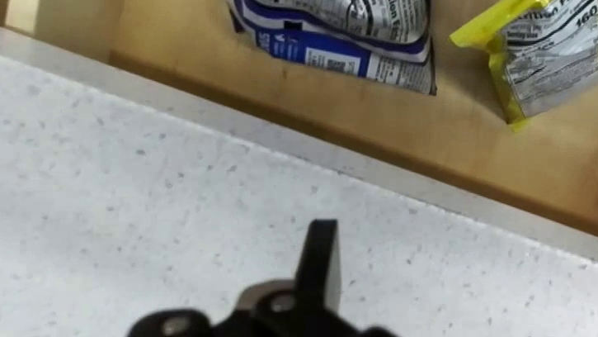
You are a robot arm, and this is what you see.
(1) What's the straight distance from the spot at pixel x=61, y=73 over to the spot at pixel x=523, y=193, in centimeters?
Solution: That's roughly 27.3 cm.
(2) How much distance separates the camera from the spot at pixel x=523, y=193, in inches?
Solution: 14.7 in from the camera.
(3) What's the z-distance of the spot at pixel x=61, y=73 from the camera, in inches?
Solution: It's 9.3 in away.
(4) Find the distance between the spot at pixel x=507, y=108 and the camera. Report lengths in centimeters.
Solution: It's about 33.9 cm away.
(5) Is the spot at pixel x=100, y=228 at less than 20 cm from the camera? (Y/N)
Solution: N
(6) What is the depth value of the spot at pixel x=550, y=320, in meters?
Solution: 0.232 m, roughly.
